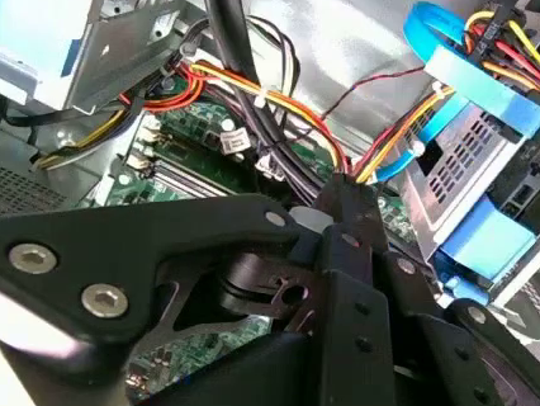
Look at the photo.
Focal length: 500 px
Along the camera's viewing axis, the surface at (189,263) is 97 mm out.
Along the camera's viewing axis, the surface at (145,170) is 328 mm out.
Along the camera's viewing axis, the surface at (446,74) is 135 mm out.
